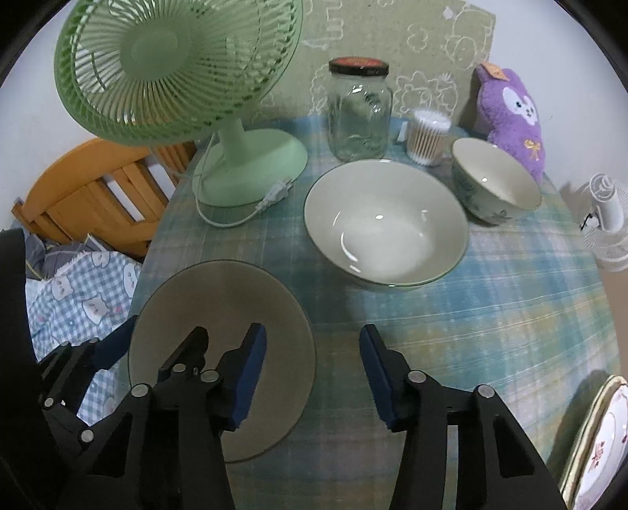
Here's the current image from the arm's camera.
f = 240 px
* **greater camera distance (the spot at pixel (236, 464), the spot at pixel (185, 173)):** The spot at pixel (185, 173)
* **greater camera distance (the spot at pixel (397, 117), the spot at pixel (187, 85)):** The spot at pixel (397, 117)
* **greater camera distance (the spot at pixel (334, 418), the spot at pixel (303, 162)):** The spot at pixel (303, 162)
* **the spot at pixel (185, 173) / the spot at pixel (311, 461) distance:** 42 cm
* **the spot at pixel (311, 461) depth from viewpoint:** 14 cm
* **true distance the spot at pixel (187, 85) to the spot at pixel (397, 117):** 37 cm
